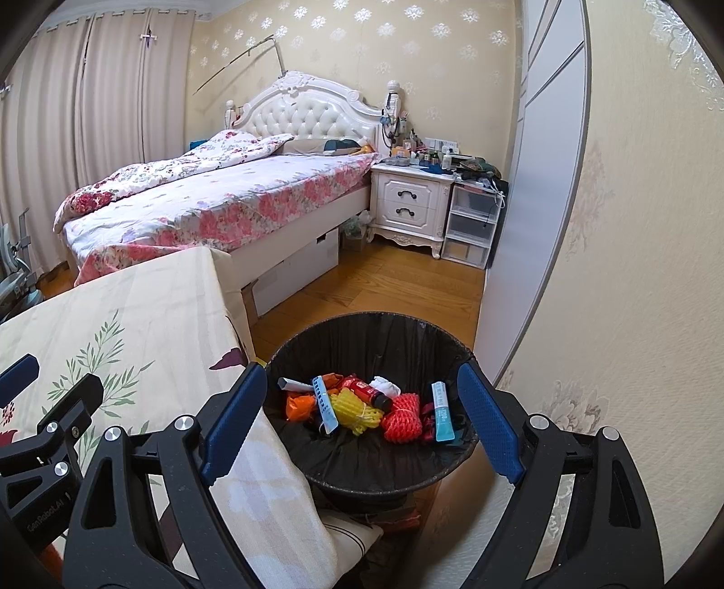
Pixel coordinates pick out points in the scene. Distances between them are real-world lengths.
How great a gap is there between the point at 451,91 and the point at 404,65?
410 millimetres

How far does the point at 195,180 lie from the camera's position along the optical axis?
1129mm

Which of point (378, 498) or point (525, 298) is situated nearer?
point (378, 498)

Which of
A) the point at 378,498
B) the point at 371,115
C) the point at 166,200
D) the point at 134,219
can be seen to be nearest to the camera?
the point at 378,498

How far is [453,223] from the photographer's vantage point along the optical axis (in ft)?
5.565

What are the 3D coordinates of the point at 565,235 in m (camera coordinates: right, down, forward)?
(0.277, -0.078, 0.303)

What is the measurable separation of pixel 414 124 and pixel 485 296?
1367mm

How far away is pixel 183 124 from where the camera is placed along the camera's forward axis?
2.275 metres

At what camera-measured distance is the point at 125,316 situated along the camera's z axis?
0.270 m

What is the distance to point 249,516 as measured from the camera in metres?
0.124

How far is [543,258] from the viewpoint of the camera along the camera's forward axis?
409 mm

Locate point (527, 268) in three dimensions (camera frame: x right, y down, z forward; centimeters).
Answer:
(34.9, -5.1, 51.9)

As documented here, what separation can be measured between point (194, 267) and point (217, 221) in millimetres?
512

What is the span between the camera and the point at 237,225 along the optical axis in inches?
34.77

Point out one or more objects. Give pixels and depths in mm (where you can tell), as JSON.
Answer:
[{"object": "white crumpled tissue", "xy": [386, 386], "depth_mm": 366}, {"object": "yellow foam net", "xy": [355, 409]}, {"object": "red foam net", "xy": [403, 419]}, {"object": "trash bin", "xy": [344, 471], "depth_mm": 233}, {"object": "flat white-and-teal tube", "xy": [442, 414], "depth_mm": 332}, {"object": "blue-and-white stick pack", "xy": [325, 406], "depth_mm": 327}]

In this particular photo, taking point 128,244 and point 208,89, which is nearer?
point 128,244

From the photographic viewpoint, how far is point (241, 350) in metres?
0.258

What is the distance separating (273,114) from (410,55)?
131.8 cm
